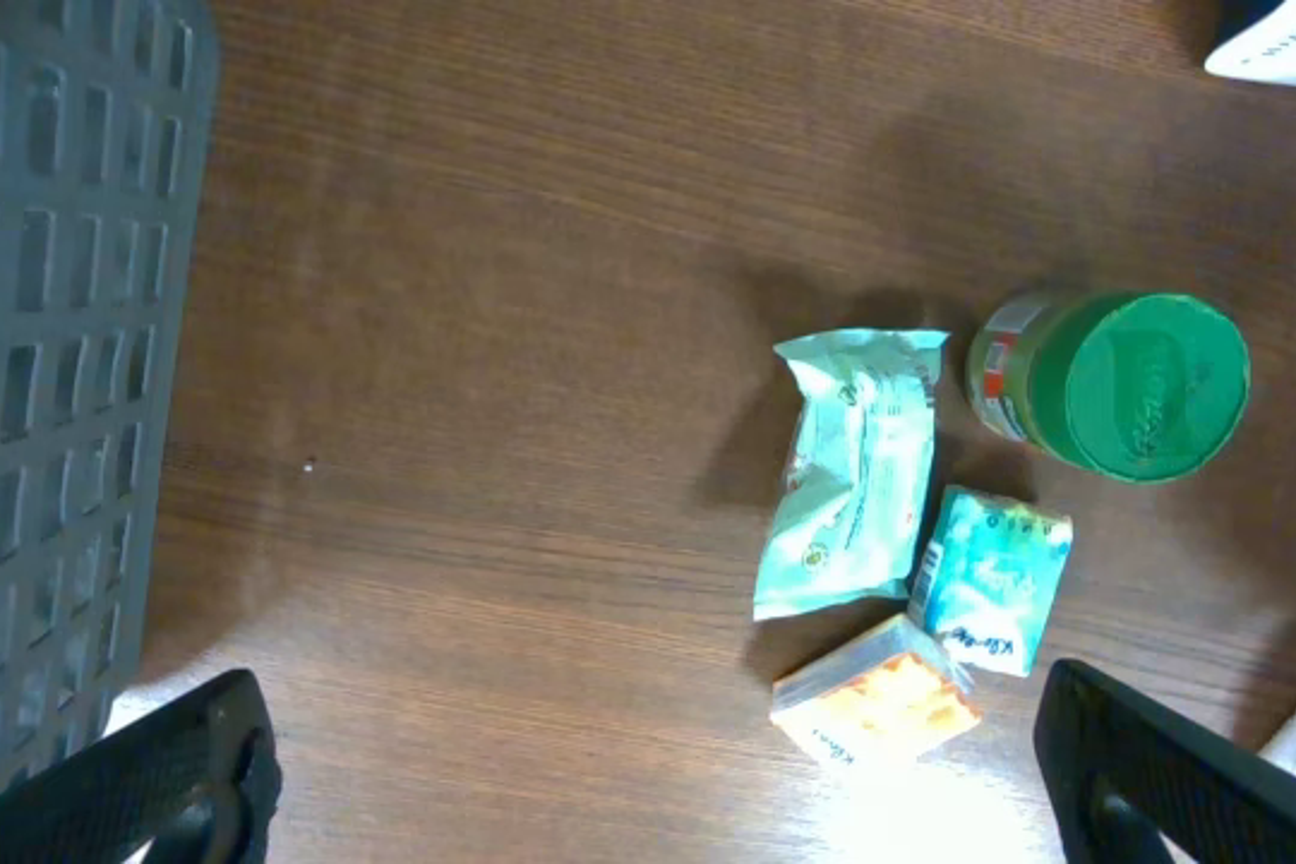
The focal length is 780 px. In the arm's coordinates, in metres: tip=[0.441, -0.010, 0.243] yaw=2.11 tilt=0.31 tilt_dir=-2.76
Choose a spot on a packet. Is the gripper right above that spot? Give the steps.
Packet: at (836, 560)
Going straight down, the gripper lands at: (630, 425)
Offset right in the picture ≈ 0.083 m
Offset up in the picture ≈ -0.050 m
Picture right, in the arm's axes = (cos(yaw), sin(yaw)) = (cos(2.11), sin(2.11)) = (-0.513, 0.858)
Picture up, in the arm's axes = (-sin(yaw), cos(yaw)) = (-0.858, -0.513)
Move = offset right * picture right + offset up * picture up = 0.083 * (-0.513, 0.858) + (-0.050) * (-0.858, -0.513) = (0.000, 0.097) m
Target = tip + move = (0.441, -0.010) + (0.000, 0.097) = (0.441, 0.087) m
Length of the move = sqrt(0.000^2 + 0.097^2) = 0.097 m
Lined up (within 0.02 m)? 0.097 >= 0.02, so no
